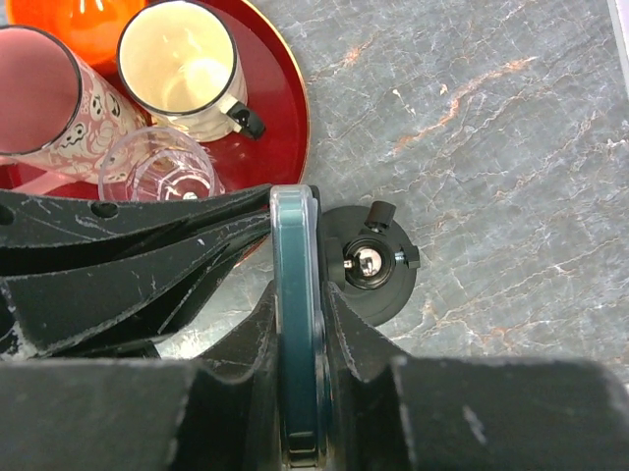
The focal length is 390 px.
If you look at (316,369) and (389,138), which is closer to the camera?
(316,369)

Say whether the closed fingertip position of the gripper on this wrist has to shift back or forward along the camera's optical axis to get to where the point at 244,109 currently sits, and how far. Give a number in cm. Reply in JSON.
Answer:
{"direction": "forward", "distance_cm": 14.6}

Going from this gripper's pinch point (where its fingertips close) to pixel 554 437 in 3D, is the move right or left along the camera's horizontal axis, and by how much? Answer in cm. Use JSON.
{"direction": "right", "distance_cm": 2.1}

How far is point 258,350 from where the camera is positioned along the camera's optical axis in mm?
82

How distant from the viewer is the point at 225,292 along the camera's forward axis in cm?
36.7

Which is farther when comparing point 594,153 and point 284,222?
point 594,153

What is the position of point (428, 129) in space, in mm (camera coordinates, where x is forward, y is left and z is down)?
(378, -115, -106)

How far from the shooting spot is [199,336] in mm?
364

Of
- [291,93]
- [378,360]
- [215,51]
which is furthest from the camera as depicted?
[291,93]

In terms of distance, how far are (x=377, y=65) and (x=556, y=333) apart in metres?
0.32

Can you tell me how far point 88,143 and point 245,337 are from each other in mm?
251

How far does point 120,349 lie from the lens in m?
0.14

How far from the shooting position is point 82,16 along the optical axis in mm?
341

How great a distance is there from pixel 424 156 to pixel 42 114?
0.31 metres

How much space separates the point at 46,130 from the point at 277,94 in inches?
7.77

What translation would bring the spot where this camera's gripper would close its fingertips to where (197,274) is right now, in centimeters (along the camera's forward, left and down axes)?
(1.3, 4.7, -0.5)

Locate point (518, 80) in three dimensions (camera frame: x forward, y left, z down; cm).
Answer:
(38.2, -20.7, -15.6)

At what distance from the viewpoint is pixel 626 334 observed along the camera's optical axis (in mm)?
375

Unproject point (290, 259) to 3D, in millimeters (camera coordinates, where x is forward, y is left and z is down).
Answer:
(95, 5, 6)

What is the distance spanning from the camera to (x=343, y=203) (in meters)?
0.37

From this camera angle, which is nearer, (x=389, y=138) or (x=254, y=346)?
(x=254, y=346)

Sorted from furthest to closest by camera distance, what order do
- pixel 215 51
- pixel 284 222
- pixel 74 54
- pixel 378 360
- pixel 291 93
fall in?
pixel 291 93 → pixel 215 51 → pixel 74 54 → pixel 284 222 → pixel 378 360

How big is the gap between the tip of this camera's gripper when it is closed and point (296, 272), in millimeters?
56

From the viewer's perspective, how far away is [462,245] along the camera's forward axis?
37.4 cm

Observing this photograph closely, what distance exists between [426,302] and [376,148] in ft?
0.52

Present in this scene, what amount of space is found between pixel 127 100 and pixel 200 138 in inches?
2.67

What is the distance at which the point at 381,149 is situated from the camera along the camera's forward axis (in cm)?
37.6
